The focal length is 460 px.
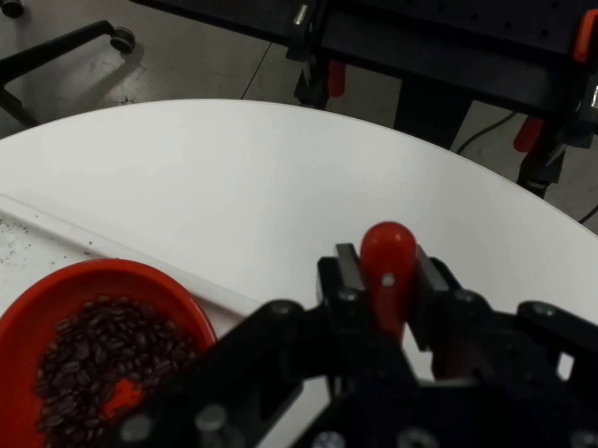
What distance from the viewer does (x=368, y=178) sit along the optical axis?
1.147 feet

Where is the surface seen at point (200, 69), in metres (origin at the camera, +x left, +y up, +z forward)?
(0.268, 0.421, 1.236)

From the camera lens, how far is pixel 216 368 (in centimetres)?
9.7

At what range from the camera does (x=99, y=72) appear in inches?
50.22

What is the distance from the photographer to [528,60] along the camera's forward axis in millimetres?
350

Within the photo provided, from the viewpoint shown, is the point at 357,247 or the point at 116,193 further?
the point at 116,193

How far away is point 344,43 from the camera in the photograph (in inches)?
14.67

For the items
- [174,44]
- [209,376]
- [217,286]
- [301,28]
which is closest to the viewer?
[209,376]

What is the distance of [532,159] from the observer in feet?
1.28

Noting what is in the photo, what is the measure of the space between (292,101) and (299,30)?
85.5 cm

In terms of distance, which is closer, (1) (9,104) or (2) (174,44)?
(1) (9,104)

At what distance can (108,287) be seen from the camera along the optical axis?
0.31 meters

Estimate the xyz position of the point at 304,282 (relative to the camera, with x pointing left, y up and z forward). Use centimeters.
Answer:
(-0.4, -4.3, 33.8)

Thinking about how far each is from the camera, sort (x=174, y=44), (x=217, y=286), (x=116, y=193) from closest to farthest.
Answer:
1. (x=217, y=286)
2. (x=116, y=193)
3. (x=174, y=44)

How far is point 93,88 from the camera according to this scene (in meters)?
1.27

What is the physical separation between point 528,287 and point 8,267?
0.39 metres

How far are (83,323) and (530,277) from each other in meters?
0.31

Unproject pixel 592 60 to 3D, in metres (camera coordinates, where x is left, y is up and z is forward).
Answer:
(-0.196, 0.109, 0.309)

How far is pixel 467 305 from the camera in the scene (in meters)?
0.12

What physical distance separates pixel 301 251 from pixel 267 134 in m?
0.10

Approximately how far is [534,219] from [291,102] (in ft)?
3.02

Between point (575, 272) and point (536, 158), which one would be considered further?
point (536, 158)

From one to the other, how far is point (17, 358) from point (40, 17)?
1.40 meters
